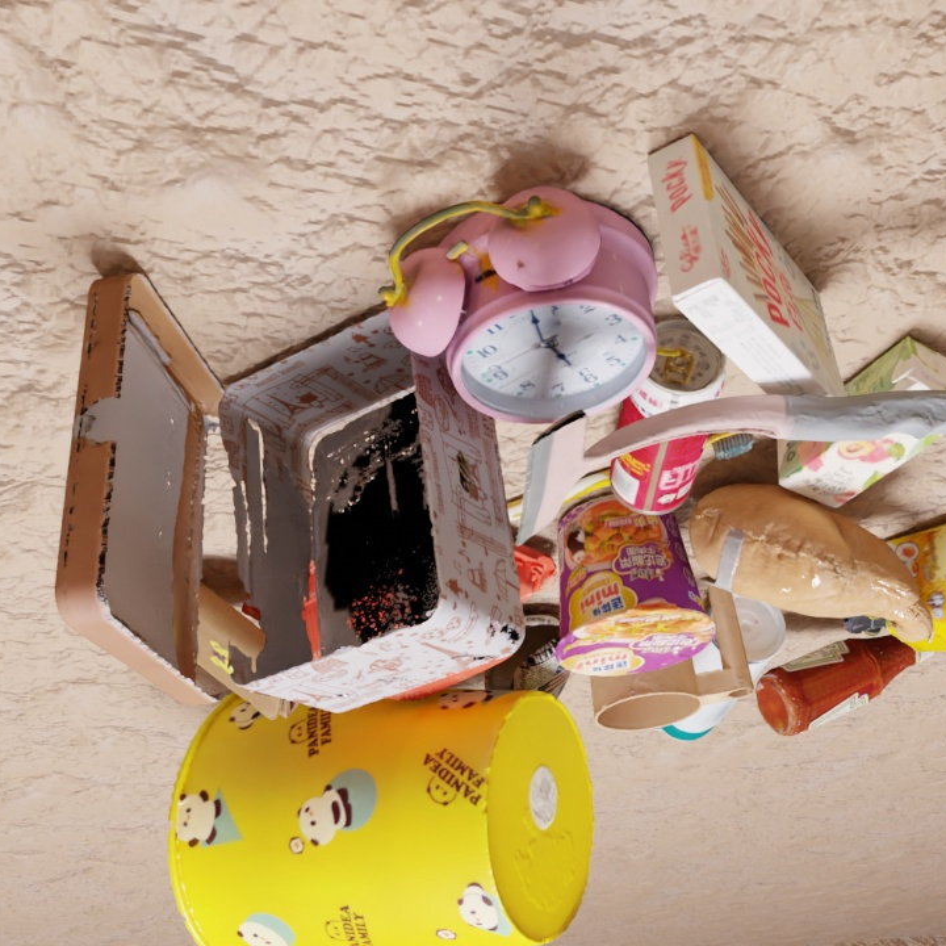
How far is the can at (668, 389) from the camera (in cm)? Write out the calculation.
Opposite edges: (687, 320), (640, 512)
Actual size across the line of sight ~ 11.5 cm
Size in the image = sqrt((687 - 640)**2 + (512 - 320)**2) = 198 px
Focal length ~ 1210 px
Distance from the camera = focal length * actual size / size in the image = 1210 * 11.5 / 198 = 70.3 cm
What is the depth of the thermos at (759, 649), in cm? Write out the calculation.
Opposite edges: (769, 605), (676, 739)
Actual size across the line of sight ~ 14.5 cm
Size in the image = sqrt((769 - 676)**2 + (739 - 605)**2) = 163 px
Distance from the camera = focal length * actual size / size in the image = 1210 * 14.5 / 163 = 107.6 cm
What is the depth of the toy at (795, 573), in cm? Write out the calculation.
Opposite edges: (688, 530), (930, 617)
Actual size across the line of sight ~ 18.0 cm
Size in the image = sqrt((930 - 688)**2 + (617 - 530)**2) = 257 px
Distance from the camera = focal length * actual size / size in the image = 1210 * 18.0 / 257 = 84.7 cm
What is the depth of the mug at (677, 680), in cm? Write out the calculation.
Opposite edges: (591, 693), (742, 636)
Actual size across the line of sight ~ 12.6 cm
Size in the image = sqrt((742 - 591)**2 + (693 - 636)**2) = 161 px
Distance from the camera = focal length * actual size / size in the image = 1210 * 12.6 / 161 = 94.7 cm
